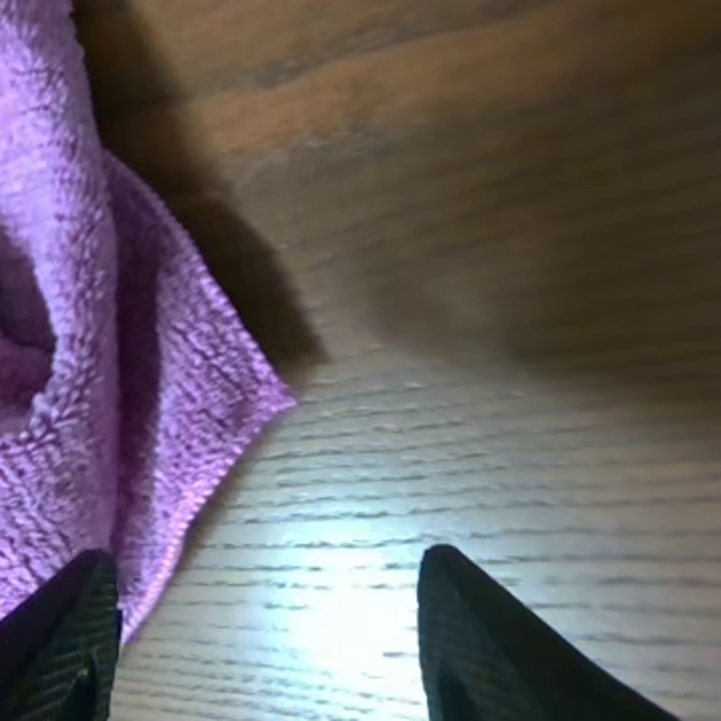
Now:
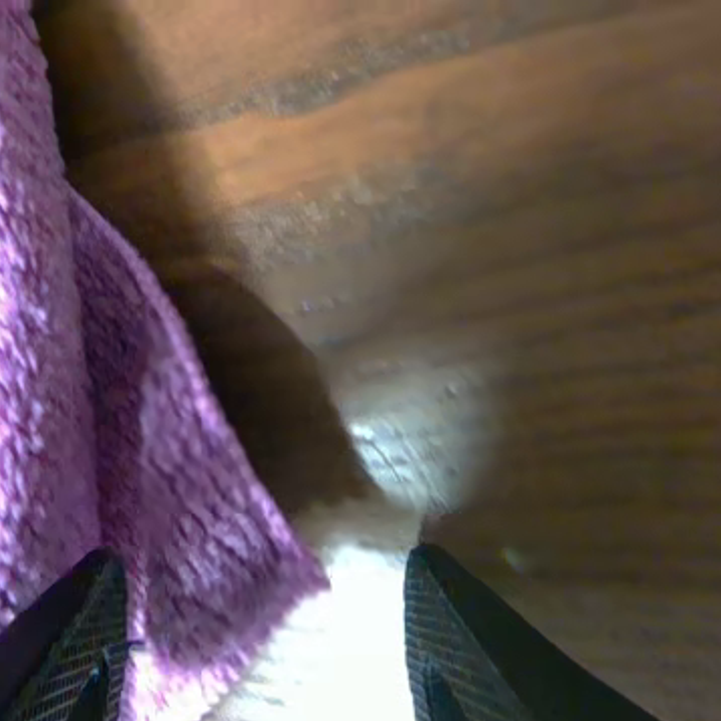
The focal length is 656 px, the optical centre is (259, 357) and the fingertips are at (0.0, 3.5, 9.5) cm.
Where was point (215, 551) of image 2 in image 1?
[216, 375]
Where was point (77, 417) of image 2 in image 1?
[115, 299]
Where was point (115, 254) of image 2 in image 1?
[133, 190]
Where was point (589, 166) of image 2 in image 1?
[449, 118]
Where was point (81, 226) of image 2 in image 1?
[107, 171]
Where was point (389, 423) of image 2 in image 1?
[331, 296]
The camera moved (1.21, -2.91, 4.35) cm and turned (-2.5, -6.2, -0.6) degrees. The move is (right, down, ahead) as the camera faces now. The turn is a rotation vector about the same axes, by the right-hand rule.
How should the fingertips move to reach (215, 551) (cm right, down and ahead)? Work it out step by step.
Same point in image 1: (216, 375)
Lens distortion: small
Without the rotation = (216, 375) rotated by (2.5, 6.2, 0.6) degrees = (287, 346)
Parallax in y = 346 - 551 = -205 px
Pixels from centre = 346 - 357 = -11 px
Depth = (focal length · move down - pixels from centre · move ahead) / parallax = (656 · (-2.91) - (-11) · 4.35) / (-205) = (-1908.96 - (-47.85)) / (-205) = -1861.11 / (-205) = 9.1 cm
Right of the camera = (x - centre x) · depth / focal length = (215 - 259) · 9.1 / 656 = -0.6 cm
Down from the camera = (y - centre y) · depth / focal length = (551 - 357) · 9.1 / 656 = 2.7 cm
From the fingertips = (right, down, depth) - fingertips = (-0.6, 2.7, 9.1) - (0.0, 3.5, 9.5) = (-0.6, -0.8, -0.4) cm
Is that point where the fingertips would close? yes
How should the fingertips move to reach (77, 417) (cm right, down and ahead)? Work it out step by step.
Same point in image 1: (115, 299)
Lens distortion: small
Without the rotation = (115, 299) rotated by (2.5, 6.2, 0.6) degrees = (188, 270)
Parallax in y = 270 - 417 = -147 px
Pixels from centre = 270 - 357 = -87 px
Depth = (focal length · move down - pixels from centre · move ahead) / parallax = (656 · (-2.91) - (-87) · 4.35) / (-147) = (-1908.96 - (-378.45)) / (-147) = -1530.51 / (-147) = 10.4 cm
Right of the camera = (x - centre x) · depth / focal length = (77 - 259) · 10.4 / 656 = -2.9 cm
Down from the camera = (y - centre y) · depth / focal length = (417 - 357) · 10.4 / 656 = 1.0 cm
From the fingertips = (right, down, depth) - fingertips = (-2.9, 1.0, 10.4) - (0.0, 3.5, 9.5) = (-2.9, -2.5, 0.9) cm
Is that point where the fingertips would close? no
